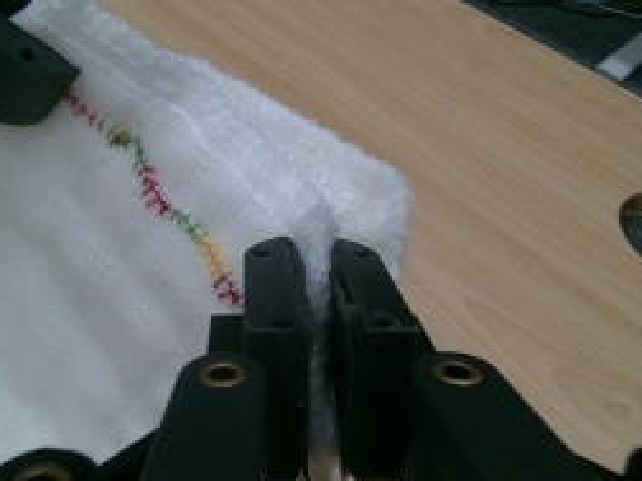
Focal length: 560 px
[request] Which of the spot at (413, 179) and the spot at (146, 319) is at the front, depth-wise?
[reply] spot at (146, 319)
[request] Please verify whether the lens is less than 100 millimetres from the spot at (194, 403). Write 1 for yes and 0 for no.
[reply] 1
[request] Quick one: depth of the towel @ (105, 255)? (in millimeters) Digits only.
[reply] 124
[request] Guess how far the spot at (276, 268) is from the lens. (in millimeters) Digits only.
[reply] 89
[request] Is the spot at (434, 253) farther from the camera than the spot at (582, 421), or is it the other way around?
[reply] spot at (434, 253)
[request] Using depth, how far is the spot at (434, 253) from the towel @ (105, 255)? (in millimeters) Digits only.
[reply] 145
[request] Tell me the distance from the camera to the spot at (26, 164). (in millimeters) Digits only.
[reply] 130
